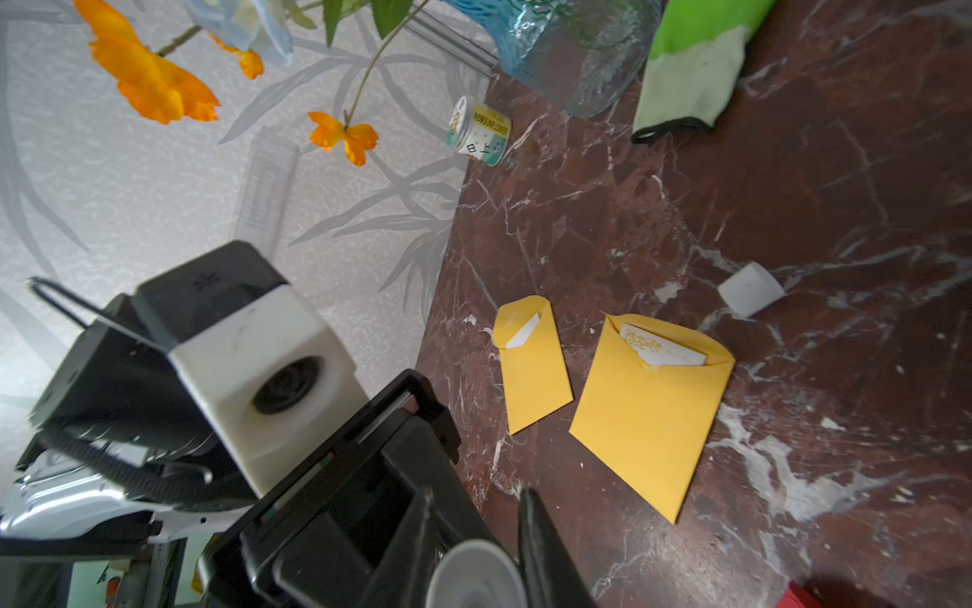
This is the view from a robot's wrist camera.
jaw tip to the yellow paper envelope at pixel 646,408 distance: 0.213 meters
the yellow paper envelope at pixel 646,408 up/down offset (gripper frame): down: 0.095 meters
